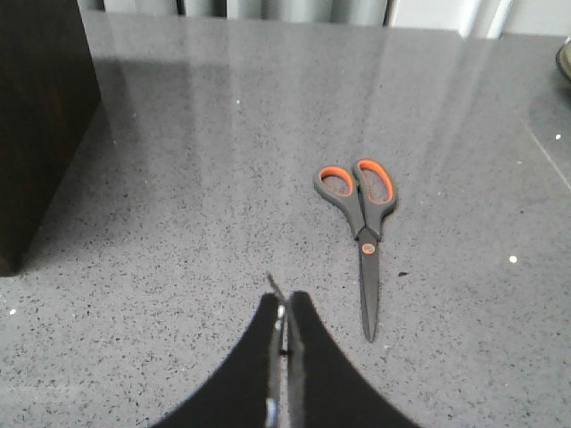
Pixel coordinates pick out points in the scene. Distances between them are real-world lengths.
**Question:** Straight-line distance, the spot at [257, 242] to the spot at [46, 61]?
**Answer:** 22.8 cm

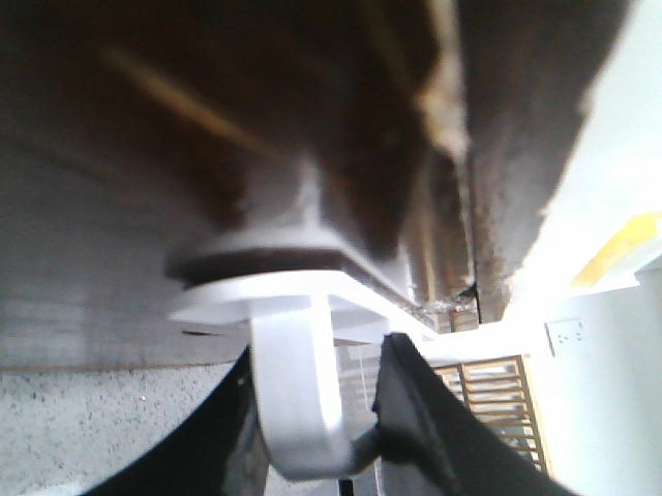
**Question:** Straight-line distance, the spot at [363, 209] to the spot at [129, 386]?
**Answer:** 27.7 cm

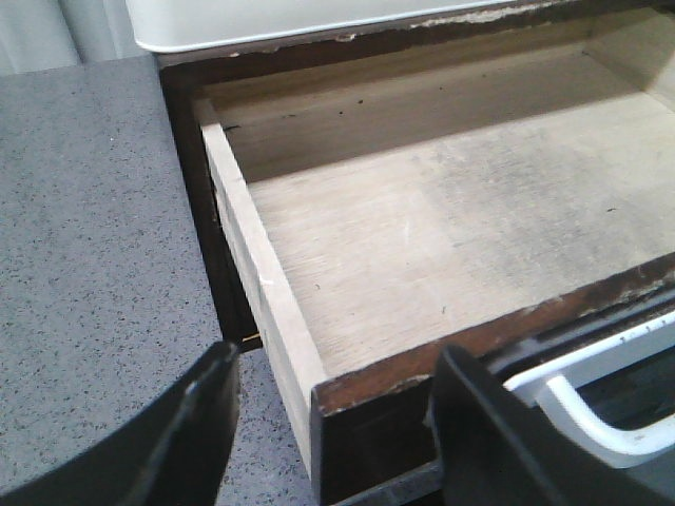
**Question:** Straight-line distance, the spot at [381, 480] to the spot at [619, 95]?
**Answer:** 32.1 cm

